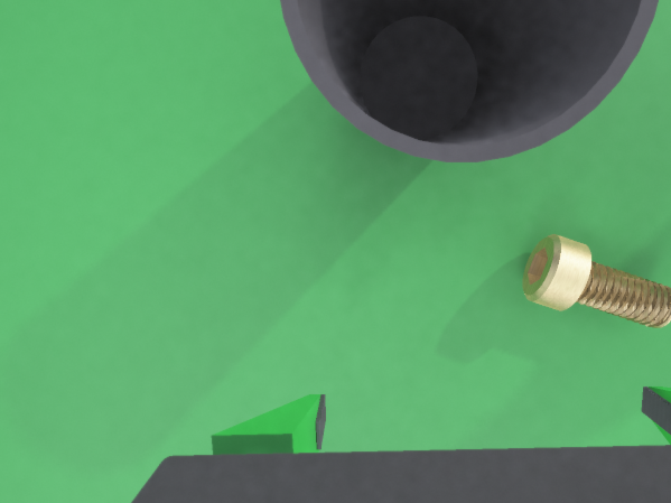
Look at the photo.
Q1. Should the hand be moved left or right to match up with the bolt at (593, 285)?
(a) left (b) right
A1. (b) right

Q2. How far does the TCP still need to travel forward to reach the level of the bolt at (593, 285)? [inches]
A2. 0.9 inches

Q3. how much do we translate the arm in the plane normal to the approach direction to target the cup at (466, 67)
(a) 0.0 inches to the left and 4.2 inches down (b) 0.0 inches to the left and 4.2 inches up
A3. (b) 0.0 inches to the left and 4.2 inches up

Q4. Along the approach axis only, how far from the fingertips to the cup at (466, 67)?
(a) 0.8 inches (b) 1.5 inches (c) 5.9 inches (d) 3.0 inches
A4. (b) 1.5 inches

